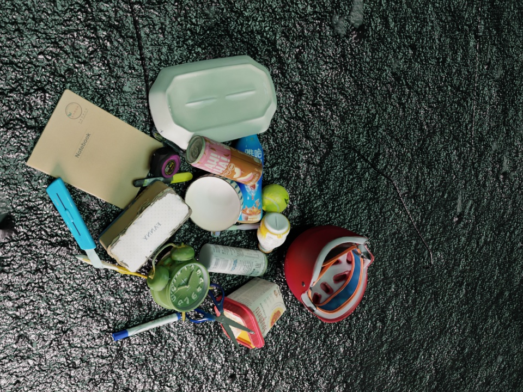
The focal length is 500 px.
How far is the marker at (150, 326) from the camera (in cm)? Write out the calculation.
Edge pixels: (112, 337), (181, 315)
Real span across the line of sight: about 14.8 cm
Apparent span = sqrt((181 - 112)^2 + (337 - 315)^2) = 72 px
Depth = focal length * real span / apparent span = 500 * 14.8 / 72 = 102.8 cm
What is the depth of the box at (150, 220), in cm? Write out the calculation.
Edge pixels: (176, 192), (112, 258)
Real span across the line of sight: about 17.2 cm
Apparent span = sqrt((176 - 112)^2 + (258 - 192)^2) = 92 px
Depth = focal length * real span / apparent span = 500 * 17.2 / 92 = 93.5 cm
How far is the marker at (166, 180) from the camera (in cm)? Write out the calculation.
Edge pixels: (132, 184), (192, 176)
Real span across the line of sight: about 11.8 cm
Apparent span = sqrt((192 - 132)^2 + (184 - 176)^2) = 61 px
Depth = focal length * real span / apparent span = 500 * 11.8 / 61 = 96.7 cm
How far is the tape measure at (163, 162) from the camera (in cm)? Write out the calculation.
Edge pixels: (166, 146), (165, 177)
Real span across the line of sight: about 6.0 cm
Apparent span = sqrt((166 - 165)^2 + (177 - 146)^2) = 31 px
Depth = focal length * real span / apparent span = 500 * 6.0 / 31 = 96.8 cm
